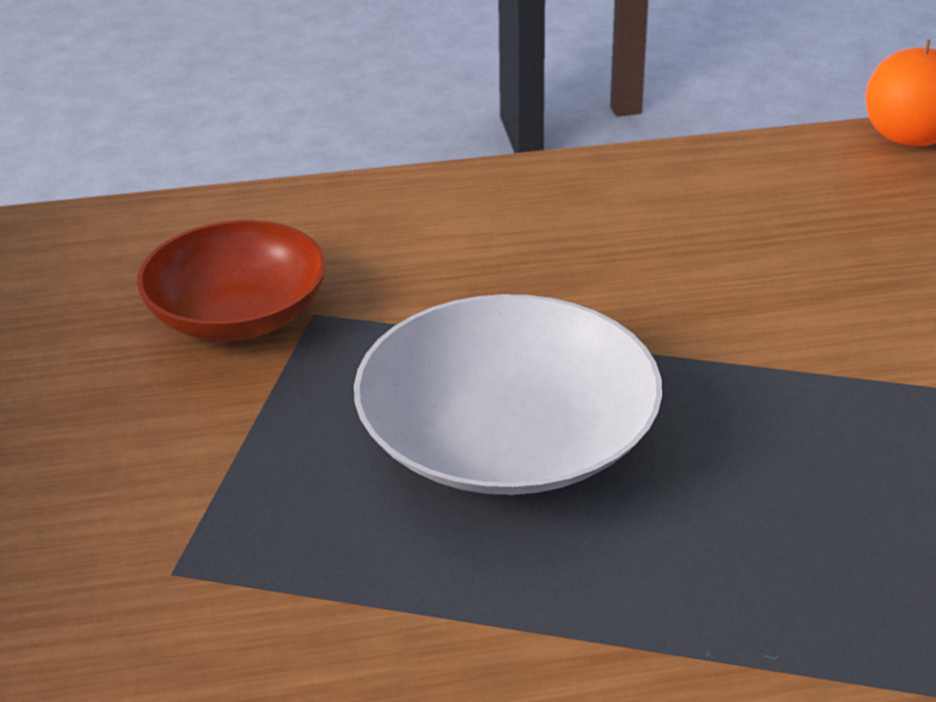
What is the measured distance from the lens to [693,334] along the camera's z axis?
0.818 meters

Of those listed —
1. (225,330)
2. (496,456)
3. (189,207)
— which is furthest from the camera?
(189,207)

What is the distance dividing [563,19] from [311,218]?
256.9 centimetres

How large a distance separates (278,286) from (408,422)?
16.4 cm

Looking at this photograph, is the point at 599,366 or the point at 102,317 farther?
the point at 102,317

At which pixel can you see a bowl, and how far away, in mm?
(508, 393), 772 mm

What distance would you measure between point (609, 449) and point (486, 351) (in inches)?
4.33

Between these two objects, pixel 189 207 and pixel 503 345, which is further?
pixel 189 207

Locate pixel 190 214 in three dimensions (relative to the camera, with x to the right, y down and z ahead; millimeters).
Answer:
(-189, -93, 942)

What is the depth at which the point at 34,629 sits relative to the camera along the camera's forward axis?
2.124ft

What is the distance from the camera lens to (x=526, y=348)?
0.791 m

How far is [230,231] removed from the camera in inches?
34.45

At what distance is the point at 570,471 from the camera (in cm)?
71.3

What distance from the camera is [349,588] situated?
2.174 feet

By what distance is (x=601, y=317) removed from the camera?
77.6cm

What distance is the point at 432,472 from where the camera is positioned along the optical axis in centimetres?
67.7

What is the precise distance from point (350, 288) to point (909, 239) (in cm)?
36.2

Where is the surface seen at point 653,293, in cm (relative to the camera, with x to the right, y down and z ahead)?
(11.5, -3.5, 85.3)
